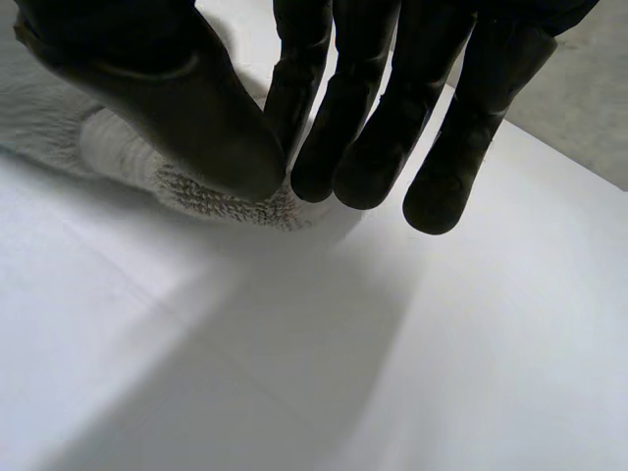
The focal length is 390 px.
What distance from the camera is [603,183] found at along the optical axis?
1.672 ft

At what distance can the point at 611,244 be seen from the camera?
42.2cm

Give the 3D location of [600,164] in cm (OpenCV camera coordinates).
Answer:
(39.7, -9.3, 52.5)

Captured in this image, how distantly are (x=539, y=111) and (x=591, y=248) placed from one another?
22.4cm

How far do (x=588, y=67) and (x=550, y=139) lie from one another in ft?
0.319

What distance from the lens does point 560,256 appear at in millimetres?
382

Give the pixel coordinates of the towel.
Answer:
(196, 190)

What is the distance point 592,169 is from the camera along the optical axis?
1.746 feet

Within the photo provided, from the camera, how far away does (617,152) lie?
51.0 cm

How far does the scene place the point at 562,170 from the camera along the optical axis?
19.48 inches

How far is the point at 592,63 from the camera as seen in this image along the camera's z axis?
0.479 meters

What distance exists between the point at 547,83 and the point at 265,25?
380 mm

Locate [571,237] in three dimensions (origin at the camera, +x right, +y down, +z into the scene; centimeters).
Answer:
(27.7, 0.6, 40.7)

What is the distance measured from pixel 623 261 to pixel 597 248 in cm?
3.1

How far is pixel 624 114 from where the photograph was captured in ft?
1.600

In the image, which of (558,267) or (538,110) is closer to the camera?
(558,267)
